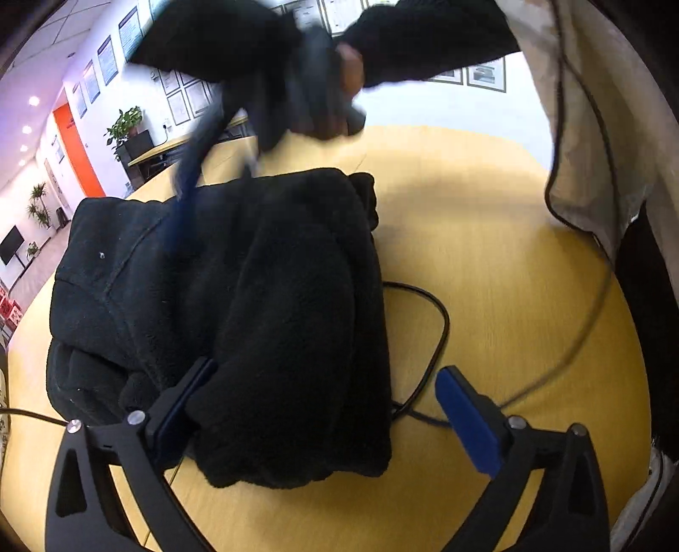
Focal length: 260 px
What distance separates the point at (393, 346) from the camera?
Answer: ~19.3 cm
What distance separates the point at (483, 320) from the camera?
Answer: ~19.4 cm
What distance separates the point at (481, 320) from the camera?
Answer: ~19.5 cm
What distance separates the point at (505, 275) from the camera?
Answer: ~22.3 cm
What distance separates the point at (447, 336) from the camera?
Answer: ~19.1 cm
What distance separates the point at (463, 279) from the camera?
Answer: ~22.8 cm
